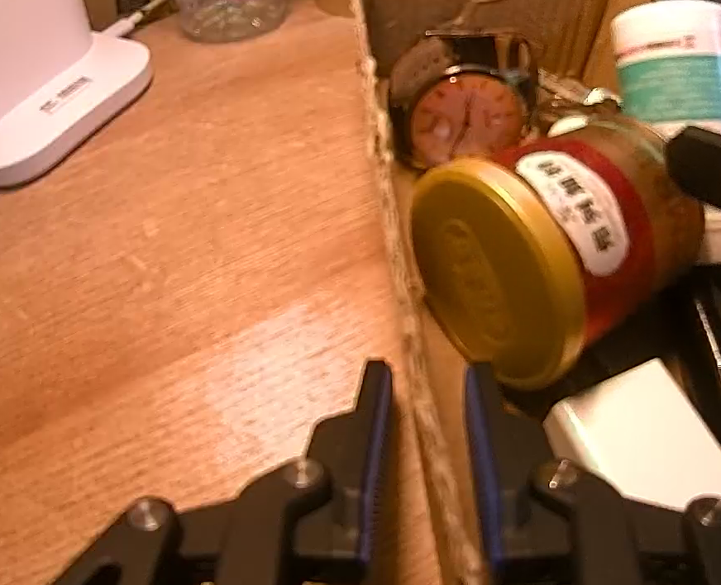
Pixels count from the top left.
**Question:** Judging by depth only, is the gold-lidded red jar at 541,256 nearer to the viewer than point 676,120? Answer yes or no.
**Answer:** yes

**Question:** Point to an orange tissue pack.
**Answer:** I don't see an orange tissue pack.

